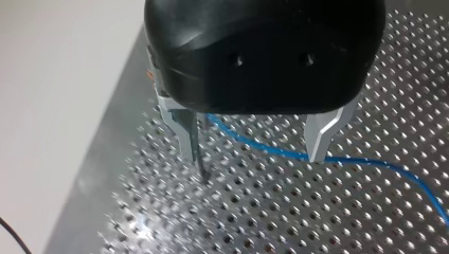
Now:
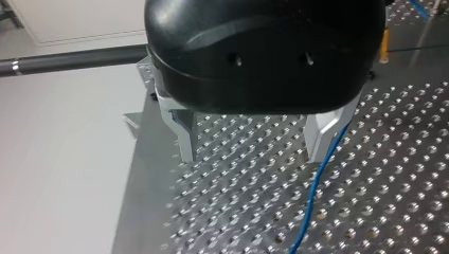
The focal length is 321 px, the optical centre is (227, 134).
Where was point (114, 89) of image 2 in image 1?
out of view
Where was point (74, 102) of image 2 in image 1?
out of view
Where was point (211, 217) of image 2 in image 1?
hidden
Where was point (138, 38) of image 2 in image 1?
out of view
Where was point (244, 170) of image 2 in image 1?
hidden
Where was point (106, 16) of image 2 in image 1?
out of view
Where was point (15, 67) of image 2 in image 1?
out of view
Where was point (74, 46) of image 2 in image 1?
out of view
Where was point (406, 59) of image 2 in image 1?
out of view
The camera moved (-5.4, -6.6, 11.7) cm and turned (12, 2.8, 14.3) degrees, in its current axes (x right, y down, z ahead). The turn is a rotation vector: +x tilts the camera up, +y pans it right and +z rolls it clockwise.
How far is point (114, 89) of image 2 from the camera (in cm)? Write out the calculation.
Same point in image 1: out of view, so can't triangulate
Depth ~ 151.8 cm
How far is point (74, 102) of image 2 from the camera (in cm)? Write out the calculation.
Same point in image 1: out of view, so can't triangulate
Depth ~ 149.6 cm
